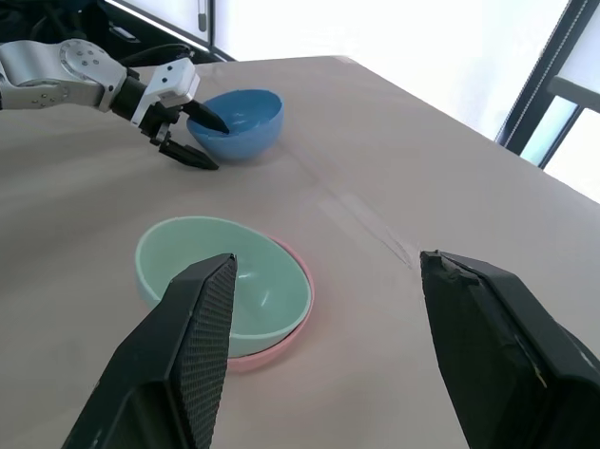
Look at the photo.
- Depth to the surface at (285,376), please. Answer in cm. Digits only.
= 29.2
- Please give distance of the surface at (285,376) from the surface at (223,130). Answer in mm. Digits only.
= 336
